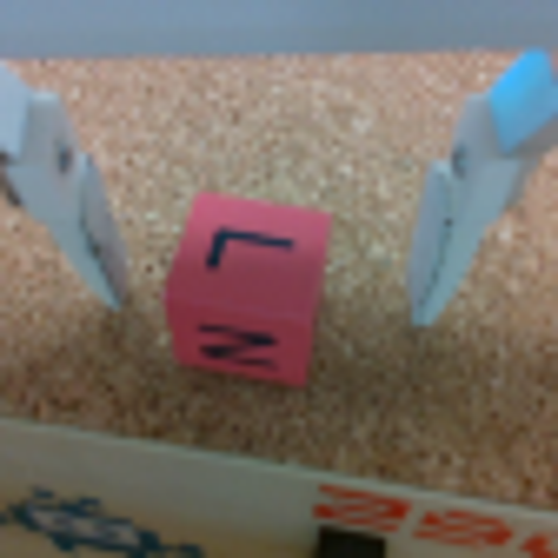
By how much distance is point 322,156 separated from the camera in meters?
0.239

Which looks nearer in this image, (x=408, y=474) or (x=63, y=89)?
(x=408, y=474)

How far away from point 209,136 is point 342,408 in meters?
0.111

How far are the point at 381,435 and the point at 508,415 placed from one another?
34 mm

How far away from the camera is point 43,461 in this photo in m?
0.207

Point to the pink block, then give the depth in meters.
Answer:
(249, 295), 0.161 meters

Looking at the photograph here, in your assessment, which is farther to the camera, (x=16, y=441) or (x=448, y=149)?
(x=448, y=149)

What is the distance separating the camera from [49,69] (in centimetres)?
26.2

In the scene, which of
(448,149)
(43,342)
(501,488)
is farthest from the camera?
(448,149)

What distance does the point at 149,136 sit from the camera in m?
0.242

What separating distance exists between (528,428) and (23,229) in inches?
6.19

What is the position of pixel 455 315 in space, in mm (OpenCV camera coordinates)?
(49, 10, 202)

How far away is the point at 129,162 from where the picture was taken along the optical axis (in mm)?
235

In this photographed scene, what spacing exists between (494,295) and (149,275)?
102 millimetres

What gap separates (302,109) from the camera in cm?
25.3

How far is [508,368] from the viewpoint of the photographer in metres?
0.192

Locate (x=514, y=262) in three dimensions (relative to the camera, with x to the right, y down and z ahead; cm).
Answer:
(7.0, -0.5, 21.3)

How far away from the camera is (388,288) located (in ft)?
0.678
